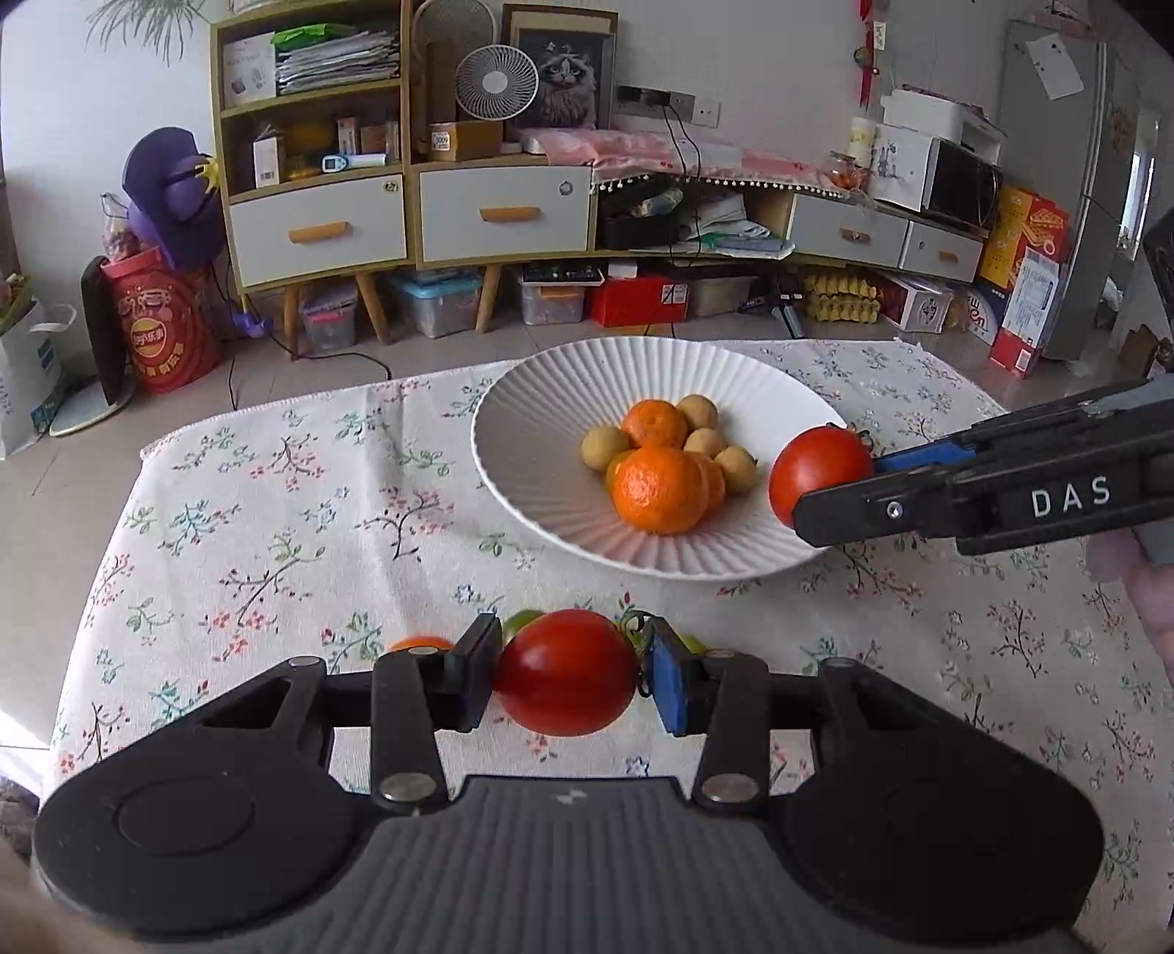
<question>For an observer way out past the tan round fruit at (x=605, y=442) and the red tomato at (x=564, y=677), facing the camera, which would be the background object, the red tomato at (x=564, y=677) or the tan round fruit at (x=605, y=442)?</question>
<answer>the red tomato</answer>
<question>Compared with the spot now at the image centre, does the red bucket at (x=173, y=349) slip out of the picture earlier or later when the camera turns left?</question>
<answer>later</answer>
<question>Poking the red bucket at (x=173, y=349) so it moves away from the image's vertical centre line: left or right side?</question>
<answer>right</answer>
